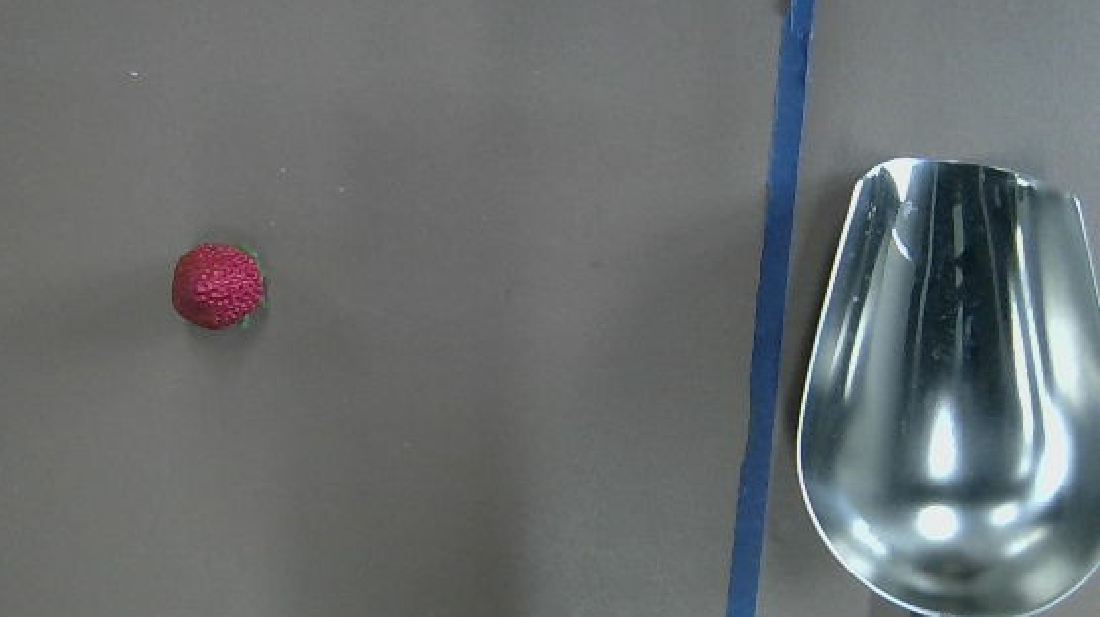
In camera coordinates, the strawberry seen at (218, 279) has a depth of 32.2 cm.
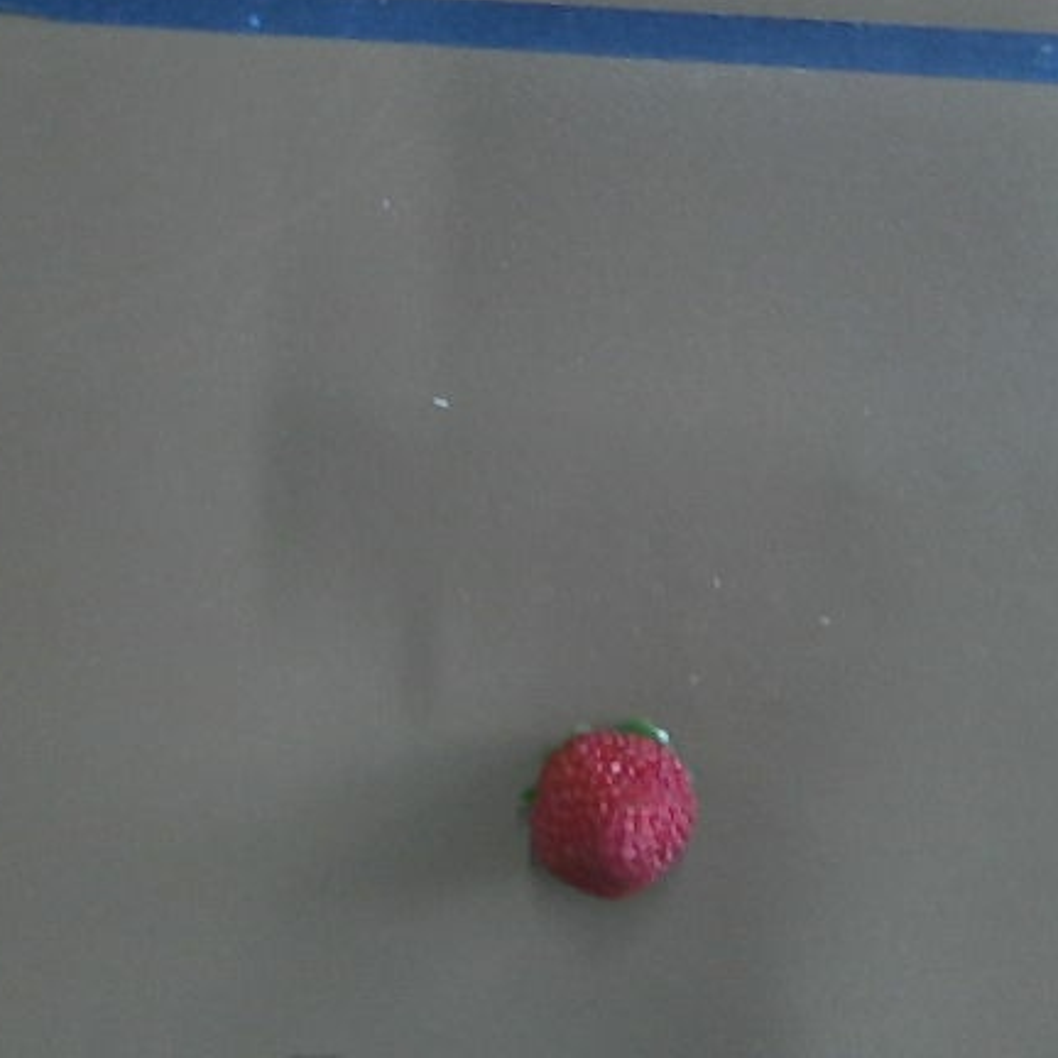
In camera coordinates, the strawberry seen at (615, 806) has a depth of 21.2 cm.
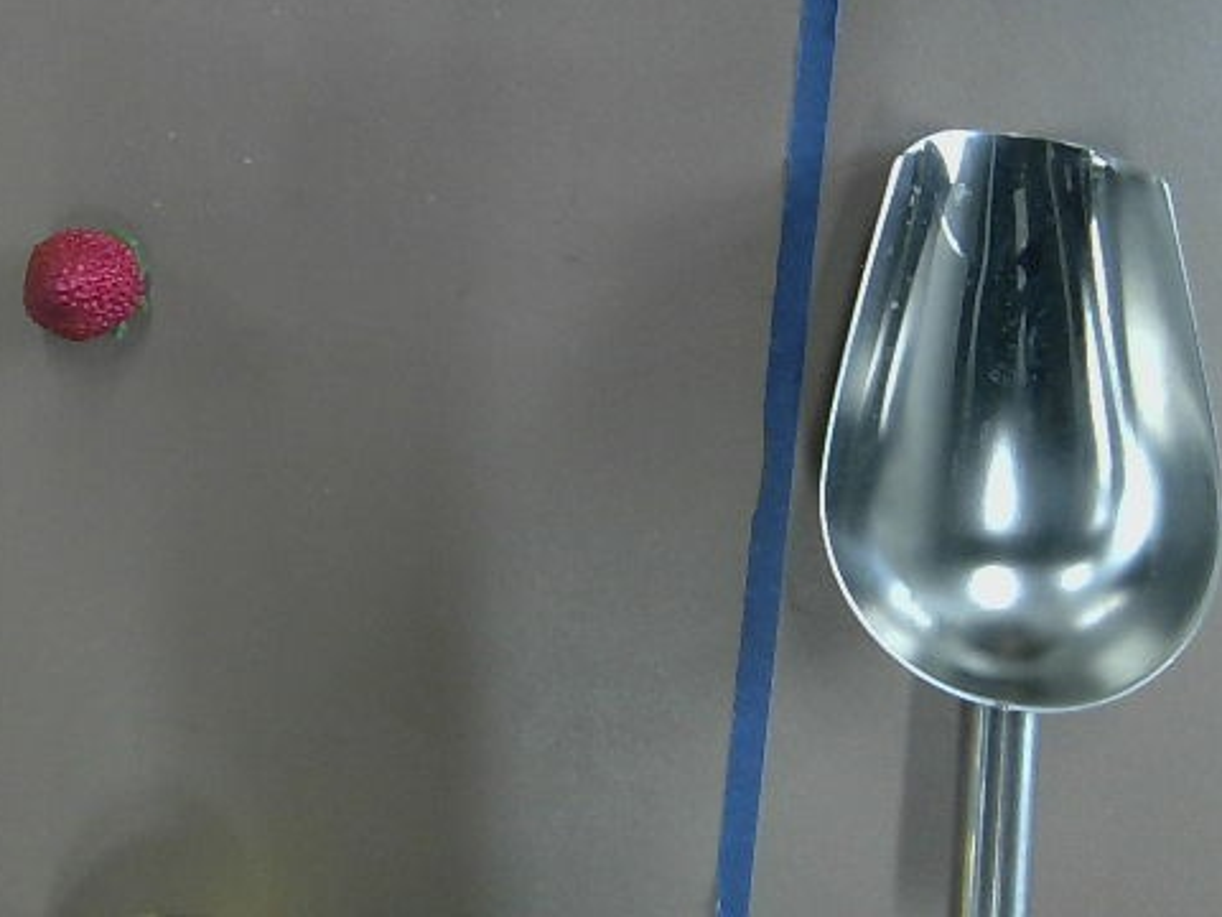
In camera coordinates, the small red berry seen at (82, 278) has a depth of 32.2 cm.
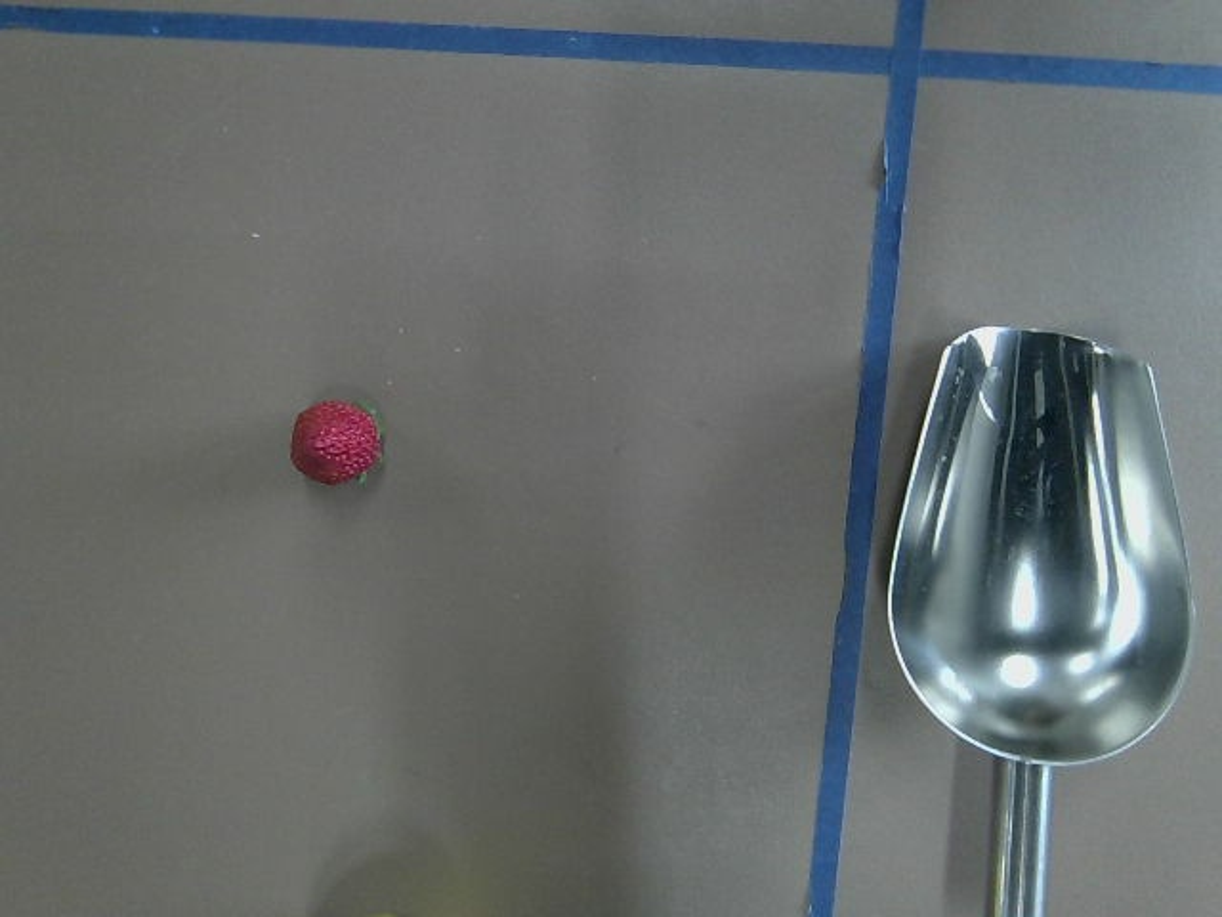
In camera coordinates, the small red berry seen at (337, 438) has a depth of 32.3 cm.
